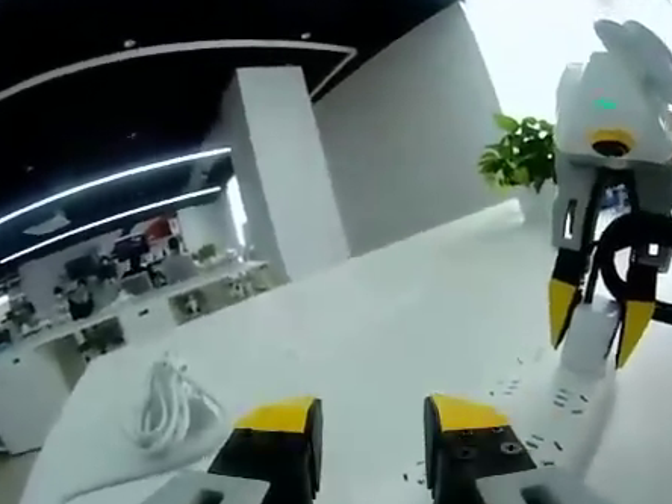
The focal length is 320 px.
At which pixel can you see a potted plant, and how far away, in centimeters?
[519, 153], 83.0 centimeters

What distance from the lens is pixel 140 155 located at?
3.68m

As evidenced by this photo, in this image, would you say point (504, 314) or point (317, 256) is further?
point (317, 256)

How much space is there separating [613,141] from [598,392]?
16.3 centimetres

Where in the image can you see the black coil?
(657,271)

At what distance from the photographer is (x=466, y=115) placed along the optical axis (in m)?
2.28

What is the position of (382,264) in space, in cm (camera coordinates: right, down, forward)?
(13.4, 3.5, 92.3)

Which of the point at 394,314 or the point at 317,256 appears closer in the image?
the point at 394,314

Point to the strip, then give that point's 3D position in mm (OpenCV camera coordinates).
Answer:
(565, 392), at (149, 95, 156)

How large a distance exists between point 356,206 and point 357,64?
5.280 ft

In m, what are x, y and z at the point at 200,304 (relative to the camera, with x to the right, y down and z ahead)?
(-1.897, 0.730, 4.136)

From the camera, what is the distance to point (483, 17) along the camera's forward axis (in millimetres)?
1823

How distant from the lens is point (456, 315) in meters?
0.40

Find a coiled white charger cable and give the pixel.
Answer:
[159, 407]

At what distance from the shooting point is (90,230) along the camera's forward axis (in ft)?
14.03

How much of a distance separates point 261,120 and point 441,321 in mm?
2611

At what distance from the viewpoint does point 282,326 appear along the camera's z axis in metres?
0.59

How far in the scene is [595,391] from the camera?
0.15 m

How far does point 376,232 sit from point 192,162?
10.889 feet

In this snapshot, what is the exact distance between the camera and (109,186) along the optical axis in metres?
4.01

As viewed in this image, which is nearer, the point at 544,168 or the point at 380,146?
the point at 544,168
